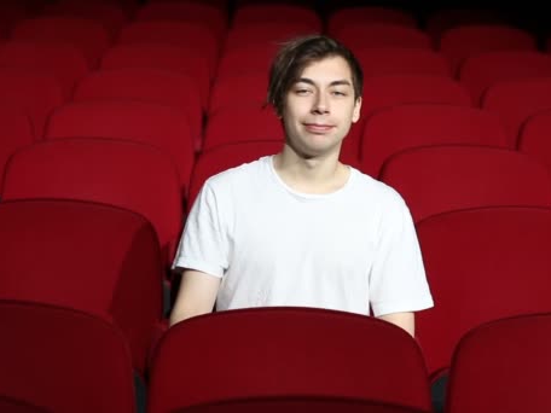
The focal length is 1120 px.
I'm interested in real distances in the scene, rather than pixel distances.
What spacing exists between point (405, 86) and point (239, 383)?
7.63ft

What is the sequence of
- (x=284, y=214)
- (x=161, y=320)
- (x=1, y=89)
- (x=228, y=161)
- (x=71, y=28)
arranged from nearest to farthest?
(x=284, y=214) < (x=161, y=320) < (x=228, y=161) < (x=1, y=89) < (x=71, y=28)

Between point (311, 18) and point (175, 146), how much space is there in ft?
7.54

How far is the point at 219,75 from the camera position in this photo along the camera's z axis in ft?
13.4

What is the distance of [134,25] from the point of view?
4815 mm

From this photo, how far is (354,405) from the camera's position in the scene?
1.33 meters

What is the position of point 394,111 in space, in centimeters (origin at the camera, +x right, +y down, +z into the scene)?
(34, -27, 318)

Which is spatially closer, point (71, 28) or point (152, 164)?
point (152, 164)

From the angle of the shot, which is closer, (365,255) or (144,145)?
(365,255)

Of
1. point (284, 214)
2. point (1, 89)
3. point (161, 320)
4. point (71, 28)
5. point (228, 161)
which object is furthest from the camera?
point (71, 28)

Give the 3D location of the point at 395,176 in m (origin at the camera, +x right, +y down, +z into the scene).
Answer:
(0.28, -0.07, 2.63)

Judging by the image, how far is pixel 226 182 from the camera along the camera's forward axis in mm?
1918

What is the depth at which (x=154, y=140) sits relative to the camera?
3137mm

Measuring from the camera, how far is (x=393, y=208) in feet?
6.25

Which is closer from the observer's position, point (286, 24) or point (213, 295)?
point (213, 295)

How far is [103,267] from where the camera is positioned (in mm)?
2162

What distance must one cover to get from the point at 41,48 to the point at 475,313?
254cm

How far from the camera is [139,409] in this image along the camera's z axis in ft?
6.79

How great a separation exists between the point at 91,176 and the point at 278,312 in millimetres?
1269

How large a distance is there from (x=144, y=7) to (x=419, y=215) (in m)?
3.06

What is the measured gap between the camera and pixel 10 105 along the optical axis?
3.25 metres

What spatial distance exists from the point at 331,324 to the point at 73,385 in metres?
0.37

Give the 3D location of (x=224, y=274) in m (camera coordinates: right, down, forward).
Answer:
(-0.09, 0.12, 1.92)
